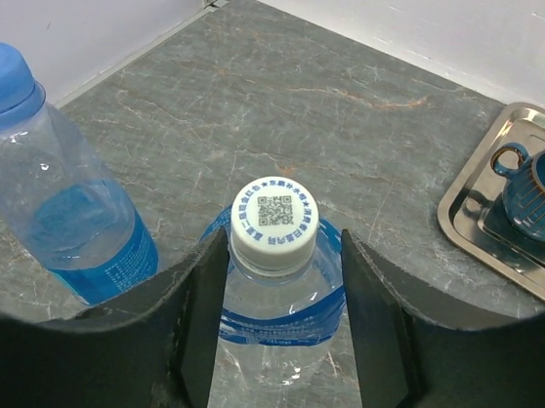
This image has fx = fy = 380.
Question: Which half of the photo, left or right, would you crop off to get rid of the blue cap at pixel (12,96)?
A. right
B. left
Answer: B

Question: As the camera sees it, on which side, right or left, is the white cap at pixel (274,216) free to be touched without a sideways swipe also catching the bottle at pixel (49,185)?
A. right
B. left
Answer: A

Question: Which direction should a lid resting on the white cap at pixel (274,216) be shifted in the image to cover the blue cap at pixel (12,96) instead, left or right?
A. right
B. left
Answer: B

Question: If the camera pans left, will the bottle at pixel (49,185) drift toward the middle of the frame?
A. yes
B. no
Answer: A

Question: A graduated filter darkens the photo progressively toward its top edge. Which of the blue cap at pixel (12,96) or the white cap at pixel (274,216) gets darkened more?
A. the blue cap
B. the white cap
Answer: A

